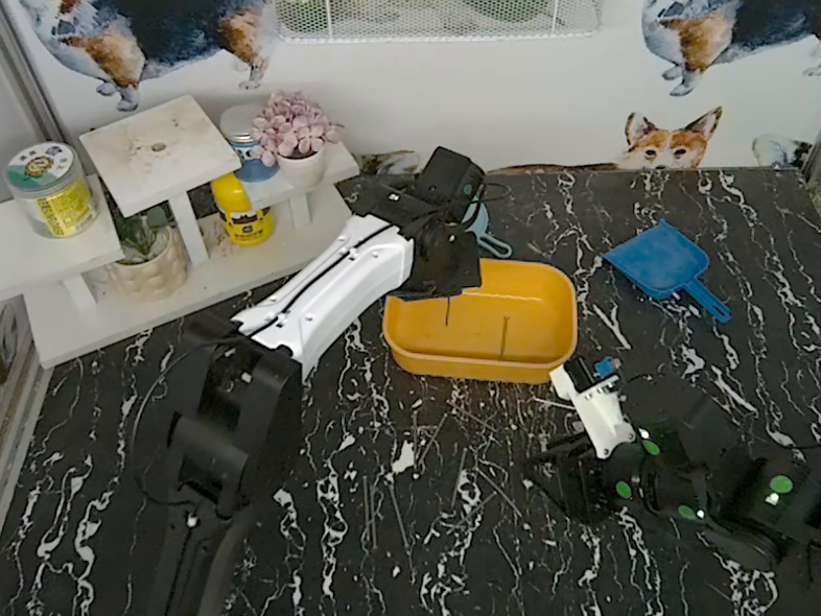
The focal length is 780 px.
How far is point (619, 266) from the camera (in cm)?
111.8
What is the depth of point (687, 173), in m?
1.251
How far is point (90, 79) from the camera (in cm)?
112.2
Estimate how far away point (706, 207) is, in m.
1.207
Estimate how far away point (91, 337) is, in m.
1.036
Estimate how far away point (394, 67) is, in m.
1.126
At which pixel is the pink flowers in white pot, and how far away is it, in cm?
(290, 134), 92.9 cm
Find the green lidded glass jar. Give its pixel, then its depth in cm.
(60, 203), 91.5 cm
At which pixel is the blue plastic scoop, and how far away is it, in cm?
(661, 260), 113.4 cm
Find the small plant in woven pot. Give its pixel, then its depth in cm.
(151, 267), 102.3 cm
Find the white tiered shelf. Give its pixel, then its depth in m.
(167, 231), 1.053 m
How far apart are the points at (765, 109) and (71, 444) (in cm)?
108.8
